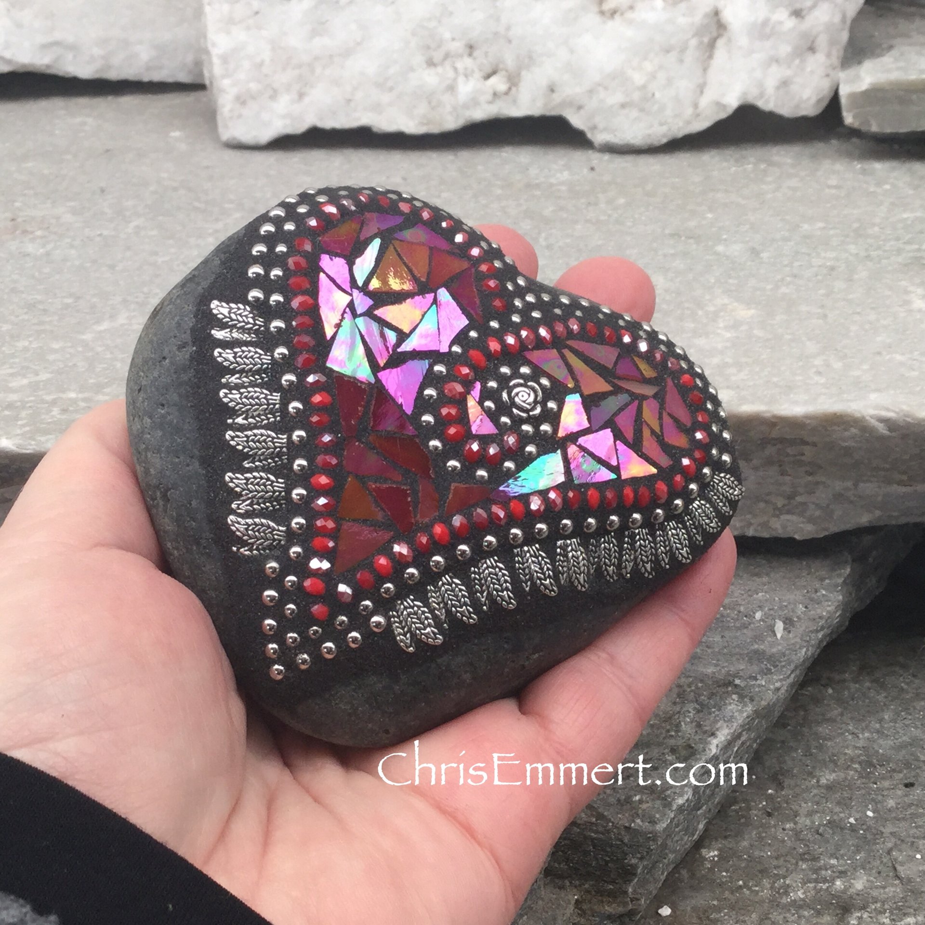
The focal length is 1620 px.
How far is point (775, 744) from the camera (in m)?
0.377
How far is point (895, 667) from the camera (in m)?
0.396
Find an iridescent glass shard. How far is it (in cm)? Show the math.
Location: (535, 476)
Opposite edges: (492, 496), (561, 463)
Size in pixels = √((561 - 492)² + (496 - 463)²) = 76 px
Actual size ≈ 1.4 cm
Depth = focal length × actual size / size in pixels = 1620 × 1.4 / 76 = 29.8 cm
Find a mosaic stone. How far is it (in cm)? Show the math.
Location: (410, 460)
Opposite edges: (127, 390), (710, 538)
Size in pixels = √((710 - 127)² + (538 - 390)²) = 601 px
Actual size ≈ 10.9 cm
Depth = focal length × actual size / size in pixels = 1620 × 10.9 / 601 = 29.4 cm
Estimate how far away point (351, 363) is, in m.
0.293
